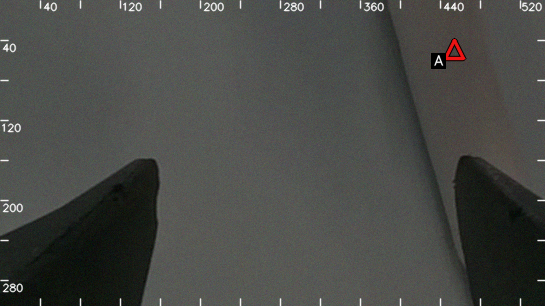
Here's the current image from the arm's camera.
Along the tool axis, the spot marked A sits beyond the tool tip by 7.6in.
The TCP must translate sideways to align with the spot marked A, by 3.8in right.
